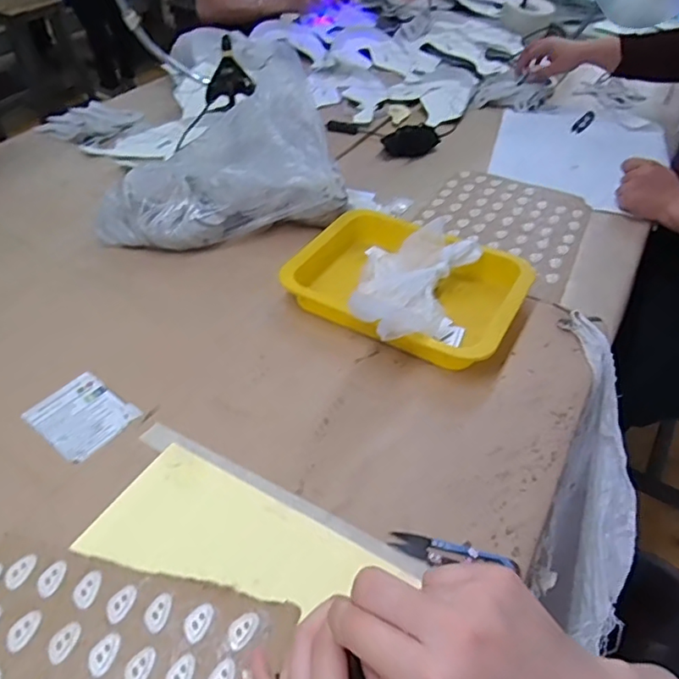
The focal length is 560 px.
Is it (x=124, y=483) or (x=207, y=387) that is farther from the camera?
(x=207, y=387)

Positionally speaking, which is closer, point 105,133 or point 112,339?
point 112,339

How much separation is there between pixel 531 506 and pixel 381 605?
262 millimetres

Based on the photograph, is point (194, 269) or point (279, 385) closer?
point (279, 385)

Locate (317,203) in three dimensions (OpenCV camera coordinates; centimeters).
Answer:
(-2.9, -17.5, 72.4)

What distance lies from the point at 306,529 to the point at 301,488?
3.9 cm

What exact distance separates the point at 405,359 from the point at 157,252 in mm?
353

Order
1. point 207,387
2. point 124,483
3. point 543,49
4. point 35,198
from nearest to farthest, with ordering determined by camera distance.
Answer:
point 124,483, point 207,387, point 35,198, point 543,49

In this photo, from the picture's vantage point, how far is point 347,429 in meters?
0.524

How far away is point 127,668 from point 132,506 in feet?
0.403

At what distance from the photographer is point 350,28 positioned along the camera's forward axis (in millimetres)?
1367

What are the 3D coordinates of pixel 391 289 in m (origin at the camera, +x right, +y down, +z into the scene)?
(0.054, -0.051, 0.579)

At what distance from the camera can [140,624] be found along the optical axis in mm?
393

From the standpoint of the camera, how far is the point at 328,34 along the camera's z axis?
1.349 meters

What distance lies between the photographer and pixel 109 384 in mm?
551

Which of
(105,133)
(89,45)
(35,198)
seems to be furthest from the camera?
(89,45)

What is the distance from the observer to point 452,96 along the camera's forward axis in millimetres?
1126

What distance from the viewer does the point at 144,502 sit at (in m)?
0.462

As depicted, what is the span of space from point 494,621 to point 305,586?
0.701 feet

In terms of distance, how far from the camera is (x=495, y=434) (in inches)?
20.39

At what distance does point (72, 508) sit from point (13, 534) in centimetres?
4.4

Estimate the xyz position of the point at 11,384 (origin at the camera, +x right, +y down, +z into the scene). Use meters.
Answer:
(-0.317, 0.044, 0.542)

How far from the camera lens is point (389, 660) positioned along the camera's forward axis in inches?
9.37
